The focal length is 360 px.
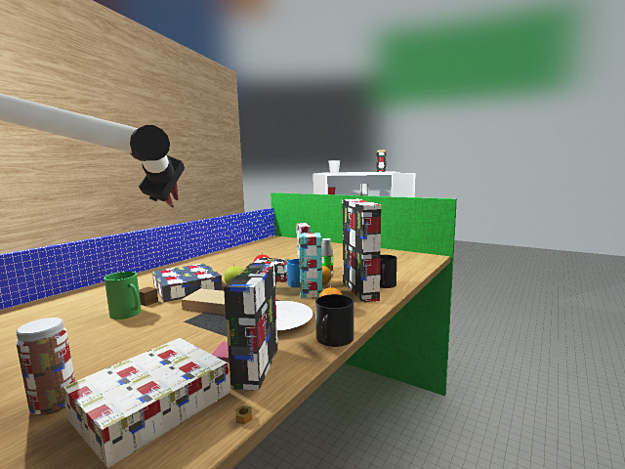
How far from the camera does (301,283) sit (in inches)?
43.36

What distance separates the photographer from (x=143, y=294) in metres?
1.070

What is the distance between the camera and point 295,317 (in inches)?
37.96

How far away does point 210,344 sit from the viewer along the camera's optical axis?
83.6cm

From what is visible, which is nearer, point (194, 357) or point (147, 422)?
point (147, 422)

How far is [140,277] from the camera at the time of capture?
4.485ft

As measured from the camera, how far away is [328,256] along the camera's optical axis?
4.211 feet

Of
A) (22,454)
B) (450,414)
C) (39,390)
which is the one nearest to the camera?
(22,454)

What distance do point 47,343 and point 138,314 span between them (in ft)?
1.431

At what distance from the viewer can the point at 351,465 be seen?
4.300 feet

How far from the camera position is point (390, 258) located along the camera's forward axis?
1.229m

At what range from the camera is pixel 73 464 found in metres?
0.504

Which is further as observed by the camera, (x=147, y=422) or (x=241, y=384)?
(x=241, y=384)

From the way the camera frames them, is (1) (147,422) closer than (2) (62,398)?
Yes

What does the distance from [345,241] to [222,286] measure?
1.437 ft

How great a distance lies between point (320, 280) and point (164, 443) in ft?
2.098

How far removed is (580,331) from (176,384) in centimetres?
260.4

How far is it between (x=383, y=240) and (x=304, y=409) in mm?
857

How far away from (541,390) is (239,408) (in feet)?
5.636

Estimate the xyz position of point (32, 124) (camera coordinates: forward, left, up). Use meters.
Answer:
(0.681, 0.533, 0.209)

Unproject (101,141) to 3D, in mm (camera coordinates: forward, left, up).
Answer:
(685, 405, 179)

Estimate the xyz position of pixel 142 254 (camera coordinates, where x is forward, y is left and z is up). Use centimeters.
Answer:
(143.1, 68.2, -8.0)

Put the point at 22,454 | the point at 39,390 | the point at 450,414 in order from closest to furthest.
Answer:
the point at 22,454, the point at 39,390, the point at 450,414
